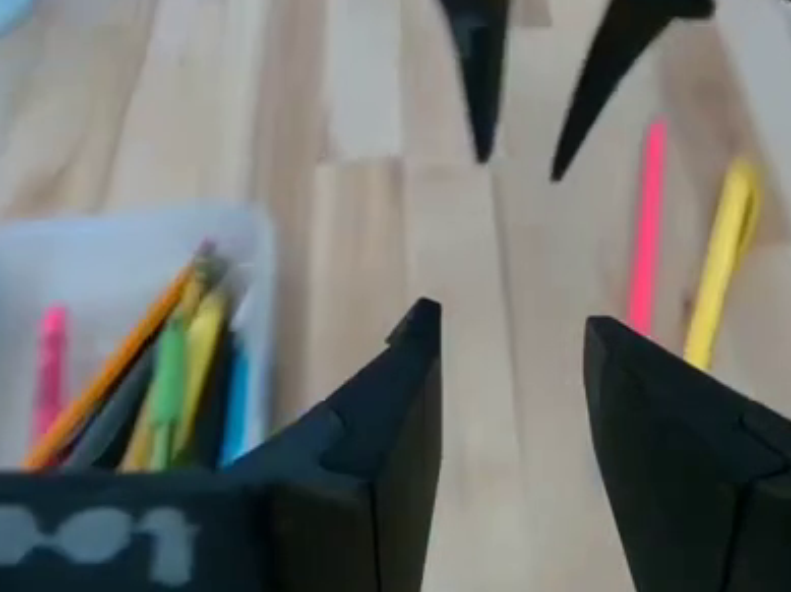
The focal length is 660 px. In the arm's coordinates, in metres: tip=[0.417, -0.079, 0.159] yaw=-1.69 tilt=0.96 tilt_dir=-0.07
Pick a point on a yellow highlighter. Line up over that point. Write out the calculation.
Yellow highlighter: pixel (743, 188)
Where the gripper would land: (520, 540)
Offset right in the image: about 0.110 m
Offset up in the image: about 0.144 m
Image right, in the arm's axes = (cos(yaw), sin(yaw)) = (cos(-1.69), sin(-1.69)) = (-0.119, -0.993)
Image up, in the arm's axes = (-sin(yaw), cos(yaw)) = (0.993, -0.119)
Move = offset right * image right + offset up * image up = 0.110 * (-0.119, -0.993) + 0.144 * (0.993, -0.119) = (0.130, -0.126) m
Goal = tip + move = (0.417, -0.079) + (0.130, -0.126) = (0.547, -0.205) m
Distance to move = sqrt(0.130^2 + (-0.126)^2) = 0.181 m
Lined up before the move (within 0.02 m)? 0.181 >= 0.02, so no
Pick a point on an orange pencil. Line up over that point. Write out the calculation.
Orange pencil: pixel (78, 411)
Where the gripper would land: (520, 540)
Offset right in the image: about -0.168 m
Offset up in the image: about 0.042 m
Image right, in the arm's axes = (cos(yaw), sin(yaw)) = (cos(-1.69), sin(-1.69)) = (-0.119, -0.993)
Image up, in the arm's axes = (-sin(yaw), cos(yaw)) = (0.993, -0.119)
Move = offset right * image right + offset up * image up = -0.168 * (-0.119, -0.993) + 0.042 * (0.993, -0.119) = (0.062, 0.162) m
Goal = tip + move = (0.417, -0.079) + (0.062, 0.162) = (0.479, 0.083) m
Distance to move = sqrt(0.062^2 + 0.162^2) = 0.173 m
Lined up before the move (within 0.02 m)? 0.173 >= 0.02, so no
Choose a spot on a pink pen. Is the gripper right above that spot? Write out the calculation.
Pink pen: pixel (51, 354)
Where the gripper would land: (520, 540)
Offset right in the image: about -0.192 m
Offset up in the image: about 0.070 m
Image right, in the arm's axes = (cos(yaw), sin(yaw)) = (cos(-1.69), sin(-1.69)) = (-0.119, -0.993)
Image up, in the arm's axes = (-sin(yaw), cos(yaw)) = (0.993, -0.119)
Move = offset right * image right + offset up * image up = -0.192 * (-0.119, -0.993) + 0.070 * (0.993, -0.119) = (0.092, 0.182) m
Goal = tip + move = (0.417, -0.079) + (0.092, 0.182) = (0.509, 0.103) m
Distance to move = sqrt(0.092^2 + 0.182^2) = 0.204 m
Lined up (within 0.02 m)? 0.204 >= 0.02, so no
